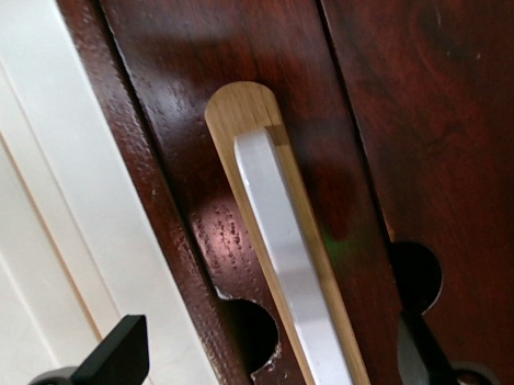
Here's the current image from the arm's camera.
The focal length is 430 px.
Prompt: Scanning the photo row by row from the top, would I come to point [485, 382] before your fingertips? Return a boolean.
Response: False.

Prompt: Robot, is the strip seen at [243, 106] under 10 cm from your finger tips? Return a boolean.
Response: True

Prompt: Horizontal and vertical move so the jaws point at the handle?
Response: 0.9 cm to the right; 1.5 cm up.

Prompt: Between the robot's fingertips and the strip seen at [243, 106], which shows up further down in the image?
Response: The robot's fingertips.

